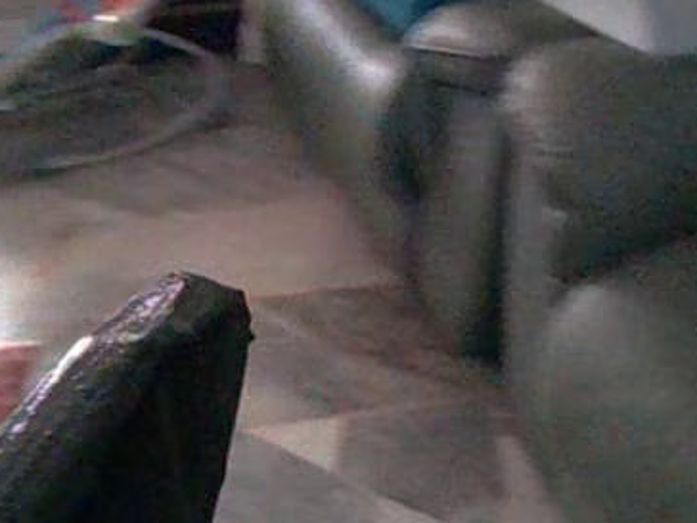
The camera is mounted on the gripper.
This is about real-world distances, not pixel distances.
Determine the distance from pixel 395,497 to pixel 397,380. 0.202 metres
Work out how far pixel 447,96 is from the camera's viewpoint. 0.940 metres
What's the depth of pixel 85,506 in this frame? 0.064 metres
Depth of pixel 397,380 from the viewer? 1.142 metres
